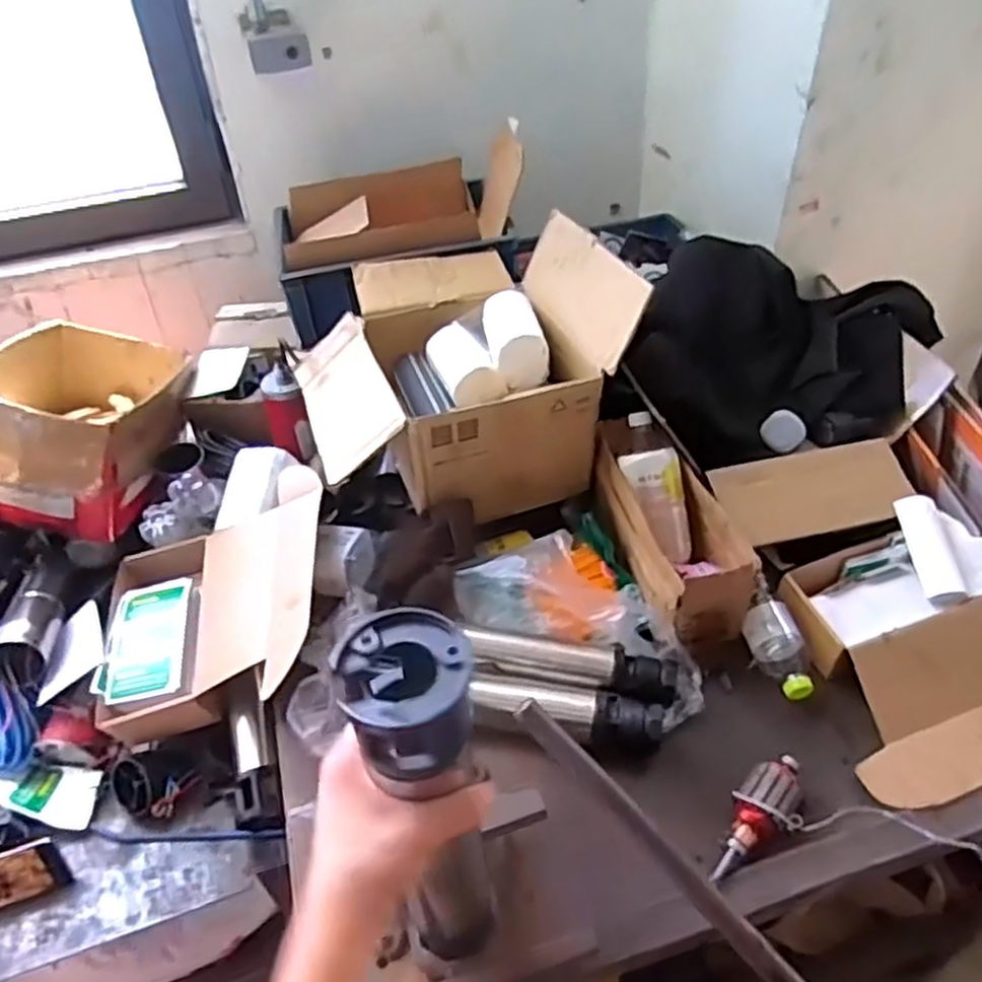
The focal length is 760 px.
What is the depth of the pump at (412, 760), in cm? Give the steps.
Edge pixels: (405, 606), (436, 956)
Physical span ≈ 23.5 cm
Apparent span = √((436 − 405)² + (956 − 606)²) = 351 px
Distance from the camera = focal length × physical span ÷ apparent span = 760 × 23.5 ÷ 351 = 50.9 cm
